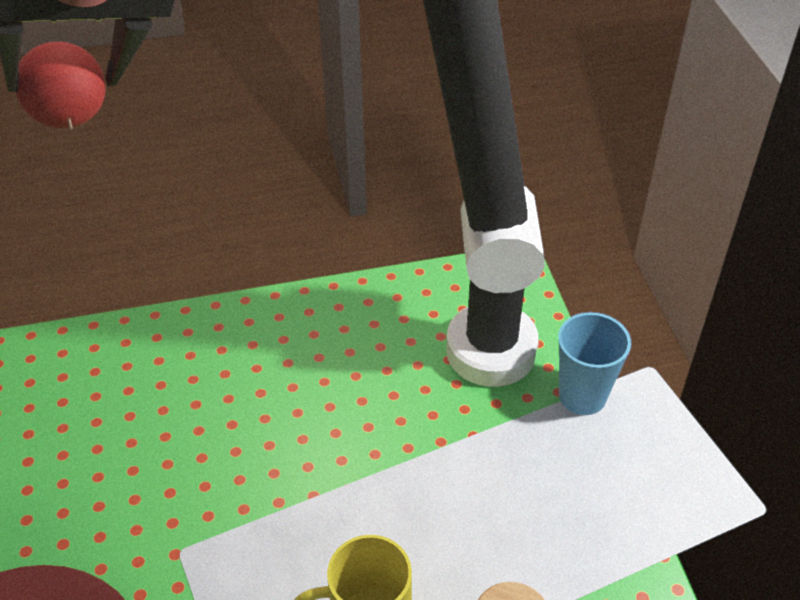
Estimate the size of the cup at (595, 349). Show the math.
Actual size ≈ 10.9 cm
Edges: (595, 313), (595, 413)
Apparent size = 413 - 313 = 100 px
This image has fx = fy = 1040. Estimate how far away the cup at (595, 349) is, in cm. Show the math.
Depth = focal length × actual size / apparent size = 1040 × 10.9 / 100 = 113.4 cm
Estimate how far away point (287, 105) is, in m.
2.867
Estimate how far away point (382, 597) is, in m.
0.972
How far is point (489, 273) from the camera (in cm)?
102.1
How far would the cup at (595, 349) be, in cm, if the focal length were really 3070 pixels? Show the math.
Depth = focal length × actual size / apparent size = 3070 × 10.9 / 100 = 334.6 cm
